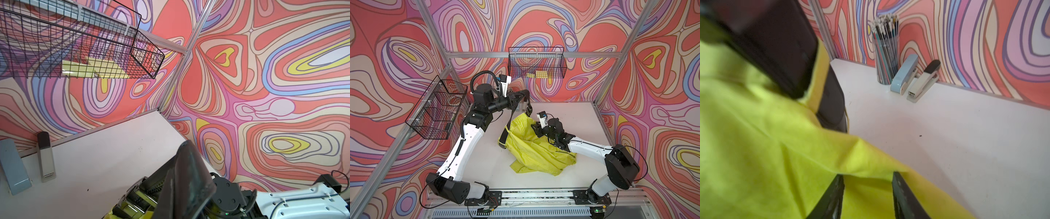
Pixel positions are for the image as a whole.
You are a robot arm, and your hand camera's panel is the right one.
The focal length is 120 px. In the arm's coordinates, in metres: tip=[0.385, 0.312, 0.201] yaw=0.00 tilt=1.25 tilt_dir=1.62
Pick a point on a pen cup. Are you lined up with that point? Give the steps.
Pen cup: at (886, 51)
Where the gripper would land if it went straight down: (886, 214)
Gap right in the image: about 0.044 m
Gap up in the image: about 0.352 m
Image right, in the arm's axes = (cos(yaw), sin(yaw)) = (cos(0.00), sin(0.00)) = (1.000, 0.000)
Image up, in the arm's axes = (-sin(yaw), cos(yaw)) = (0.000, 1.000)
Move = gap right * image right + gap up * image up = 0.044 * (1.000, 0.000) + 0.352 * (0.000, 1.000) = (0.044, 0.352) m
Goal = tip + move = (0.385, 0.312) + (0.044, 0.352) = (0.429, 0.664) m
Distance to move = sqrt(0.044^2 + 0.352^2) = 0.355 m
Lined up (within 0.02 m)? 0.355 >= 0.02, so no
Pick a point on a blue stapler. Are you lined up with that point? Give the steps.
Blue stapler: at (904, 73)
Where the gripper would land if it went straight down: (886, 214)
Gap right in the image: about 0.095 m
Gap up in the image: about 0.328 m
Image right, in the arm's axes = (cos(yaw), sin(yaw)) = (cos(0.00), sin(0.00)) = (1.000, 0.000)
Image up, in the arm's axes = (-sin(yaw), cos(yaw)) = (0.000, 1.000)
Move = gap right * image right + gap up * image up = 0.095 * (1.000, 0.000) + 0.328 * (0.000, 1.000) = (0.095, 0.328) m
Goal = tip + move = (0.385, 0.312) + (0.095, 0.328) = (0.480, 0.640) m
Distance to move = sqrt(0.095^2 + 0.328^2) = 0.341 m
Lined up (within 0.02 m)? 0.341 >= 0.02, so no
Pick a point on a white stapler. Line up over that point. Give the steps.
White stapler: at (923, 82)
Where the gripper would land if it went straight down: (886, 214)
Gap right in the image: about 0.147 m
Gap up in the image: about 0.294 m
Image right, in the arm's axes = (cos(yaw), sin(yaw)) = (cos(0.00), sin(0.00)) = (1.000, 0.000)
Image up, in the arm's axes = (-sin(yaw), cos(yaw)) = (0.000, 1.000)
Move = gap right * image right + gap up * image up = 0.147 * (1.000, 0.000) + 0.294 * (0.000, 1.000) = (0.147, 0.294) m
Goal = tip + move = (0.385, 0.312) + (0.147, 0.294) = (0.532, 0.606) m
Distance to move = sqrt(0.147^2 + 0.294^2) = 0.329 m
Lined up to begin with (within 0.02 m)? 0.329 >= 0.02, so no
